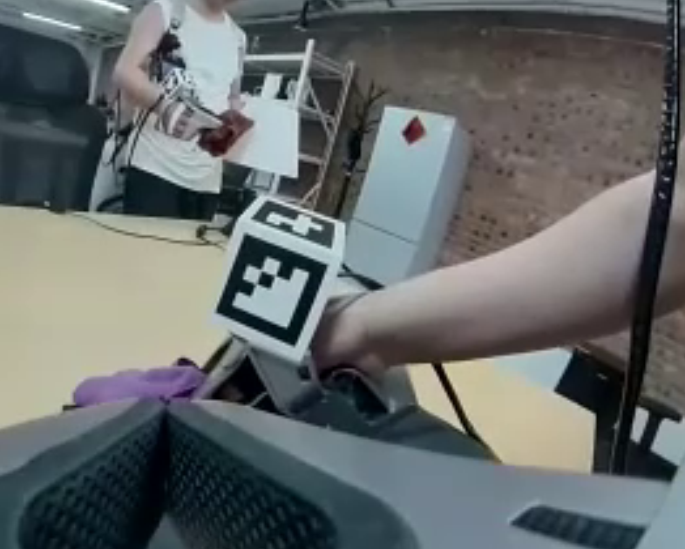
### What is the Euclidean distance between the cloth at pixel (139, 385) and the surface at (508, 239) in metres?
3.14 meters

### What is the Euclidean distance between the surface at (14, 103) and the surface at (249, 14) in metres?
4.47 meters

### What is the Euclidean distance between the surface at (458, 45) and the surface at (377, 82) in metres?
0.78 meters

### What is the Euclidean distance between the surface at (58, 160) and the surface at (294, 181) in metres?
3.37 meters

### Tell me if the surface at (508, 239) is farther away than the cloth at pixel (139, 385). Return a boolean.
true

